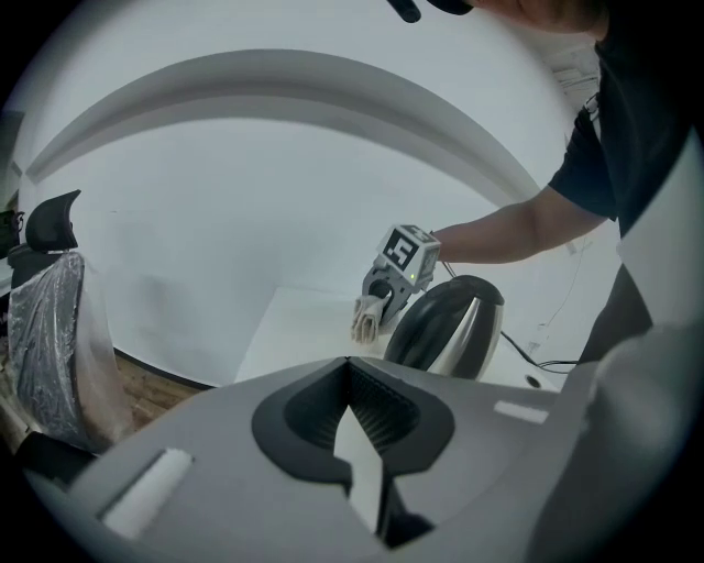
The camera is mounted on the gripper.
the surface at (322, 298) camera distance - 55.7 cm
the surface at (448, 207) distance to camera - 57.0 cm
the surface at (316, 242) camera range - 54.1 cm
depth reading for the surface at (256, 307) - 58.3 cm
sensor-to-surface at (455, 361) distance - 17.3 cm
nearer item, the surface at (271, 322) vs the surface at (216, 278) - the surface at (271, 322)
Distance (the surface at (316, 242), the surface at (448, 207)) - 52.7 cm
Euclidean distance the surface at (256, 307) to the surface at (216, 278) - 18.8 cm
